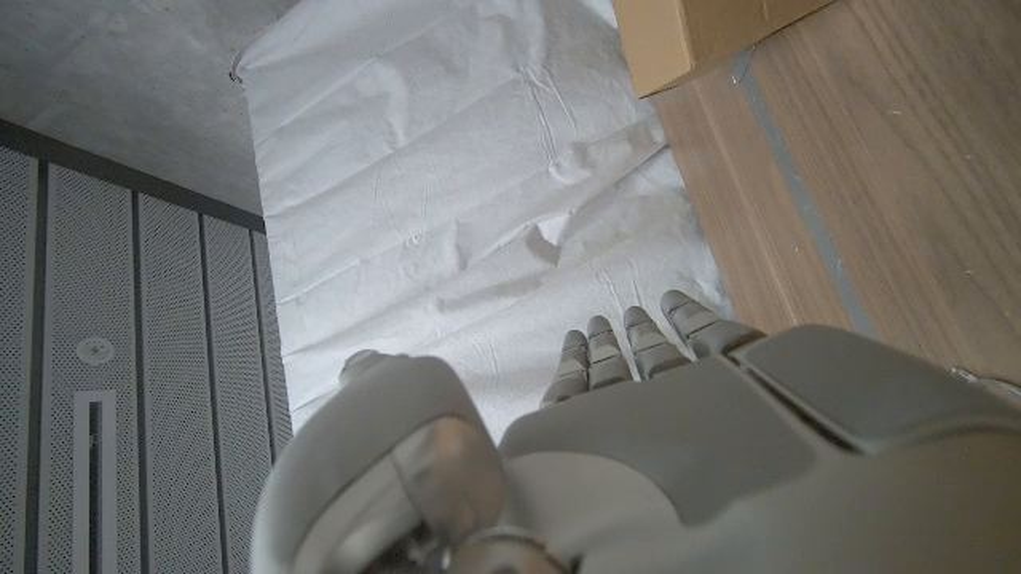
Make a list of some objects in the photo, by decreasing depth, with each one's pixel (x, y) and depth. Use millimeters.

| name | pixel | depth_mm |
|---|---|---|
| white plastic sheet | [466, 184] | 694 |
| brown cardboard box | [666, 43] | 224 |

